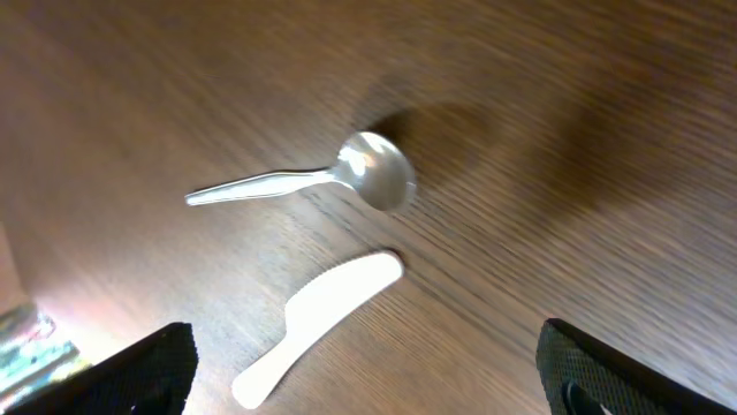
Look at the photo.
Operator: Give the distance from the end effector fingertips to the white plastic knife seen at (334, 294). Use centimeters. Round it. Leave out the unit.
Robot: 7
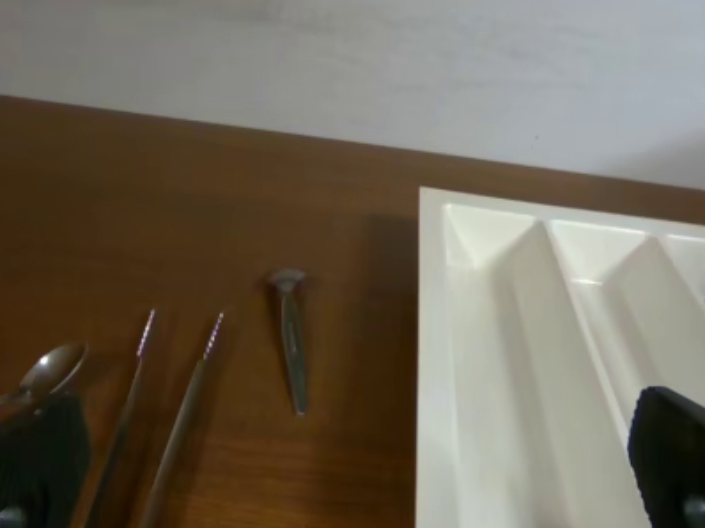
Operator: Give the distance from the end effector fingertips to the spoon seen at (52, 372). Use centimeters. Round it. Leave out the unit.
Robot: 27
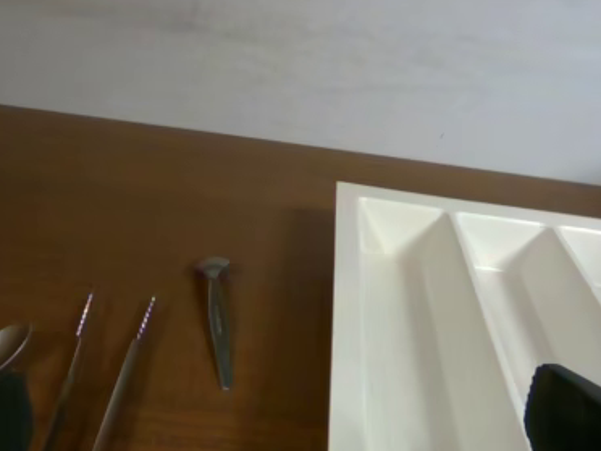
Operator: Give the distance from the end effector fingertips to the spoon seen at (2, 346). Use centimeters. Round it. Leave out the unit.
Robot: 27
